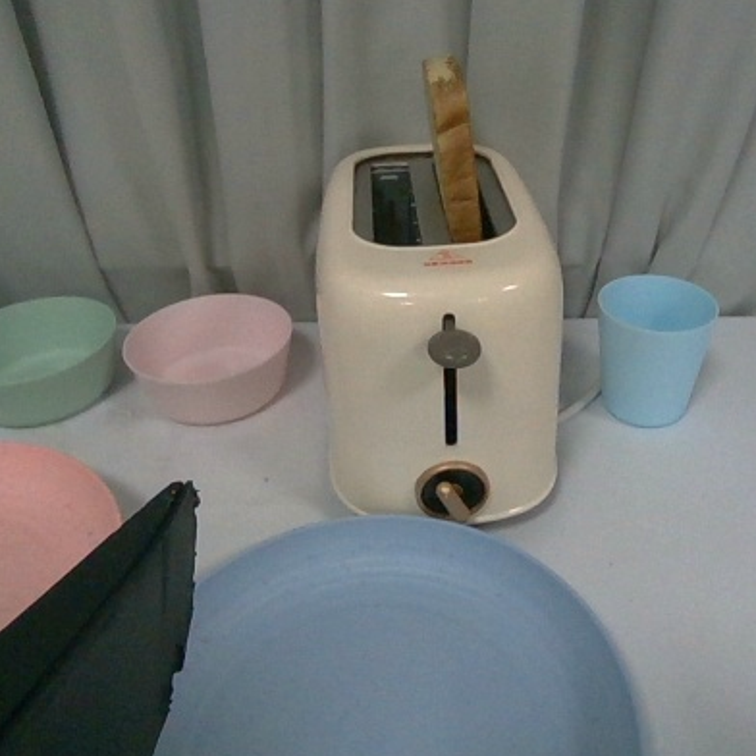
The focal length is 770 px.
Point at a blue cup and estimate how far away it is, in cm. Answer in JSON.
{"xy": [637, 371], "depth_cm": 49.0}
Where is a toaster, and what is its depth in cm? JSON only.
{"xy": [440, 332], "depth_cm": 35.5}
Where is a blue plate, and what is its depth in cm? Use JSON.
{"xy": [363, 641], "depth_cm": 36.9}
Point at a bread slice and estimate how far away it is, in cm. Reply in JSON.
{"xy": [444, 78], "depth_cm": 40.6}
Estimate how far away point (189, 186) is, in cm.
54.7
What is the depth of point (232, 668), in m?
0.356
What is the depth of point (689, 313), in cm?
51.4
